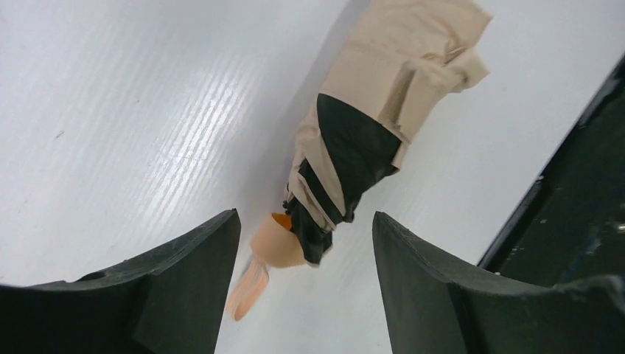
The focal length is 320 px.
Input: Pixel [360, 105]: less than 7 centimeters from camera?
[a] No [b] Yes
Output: a
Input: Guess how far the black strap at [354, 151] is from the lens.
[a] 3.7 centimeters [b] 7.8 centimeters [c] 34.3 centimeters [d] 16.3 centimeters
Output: d
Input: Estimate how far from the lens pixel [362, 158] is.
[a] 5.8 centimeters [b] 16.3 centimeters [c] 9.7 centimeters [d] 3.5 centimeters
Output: b
